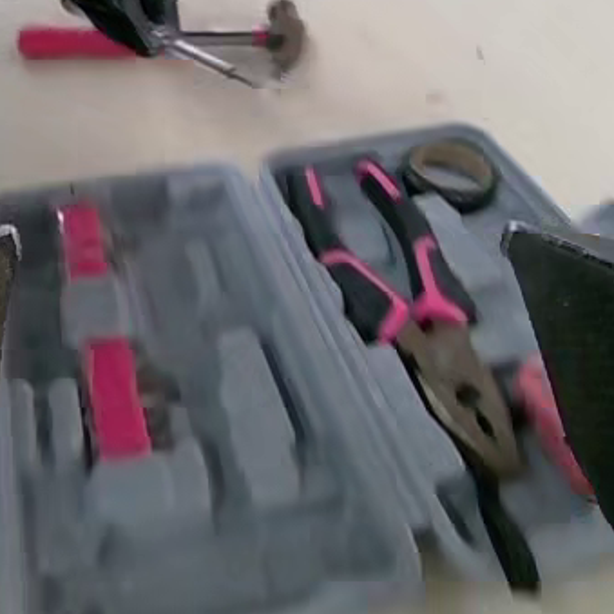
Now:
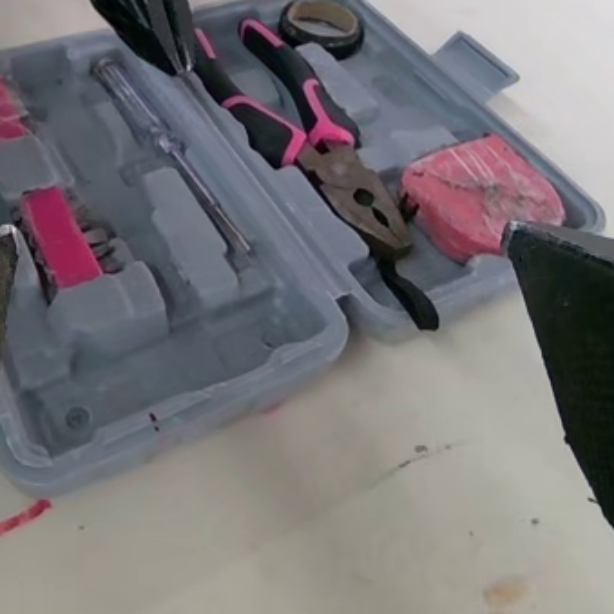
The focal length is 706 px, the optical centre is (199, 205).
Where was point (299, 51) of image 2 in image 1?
[418, 203]
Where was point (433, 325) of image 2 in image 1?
[531, 584]
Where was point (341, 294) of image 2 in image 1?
[419, 520]
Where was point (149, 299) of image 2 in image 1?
[194, 490]
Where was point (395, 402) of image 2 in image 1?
out of view
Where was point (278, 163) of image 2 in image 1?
[371, 340]
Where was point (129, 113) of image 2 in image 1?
[219, 260]
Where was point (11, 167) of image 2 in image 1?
[82, 308]
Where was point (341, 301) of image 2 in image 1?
[417, 529]
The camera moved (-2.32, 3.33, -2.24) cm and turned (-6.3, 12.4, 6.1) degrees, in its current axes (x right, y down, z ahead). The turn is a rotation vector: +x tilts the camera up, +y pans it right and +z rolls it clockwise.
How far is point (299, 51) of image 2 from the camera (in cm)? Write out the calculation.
Match in image 1: (418, 203)
Lens distortion: small
Corrected for the turn = (418, 203) rotated by (6.3, -12.4, -6.1) degrees = (254, 112)
Disparity in y = 112 − 51 = 61 px
Pixels from centre = 112 − 205 = -93 px
Depth = (focal length × move down − pixels from centre × move ahead) ÷ disparity = (706 × 3.33 − (-93) × (-2.24)) ÷ 61 = (2350.98 − 208.32) ÷ 61 = 2142.66 ÷ 61 = 35.1 cm
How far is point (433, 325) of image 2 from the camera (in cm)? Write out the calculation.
Match in image 1: (531, 584)
Lens distortion: too large to triangulate
Estimated depth ≈ 24.1 cm
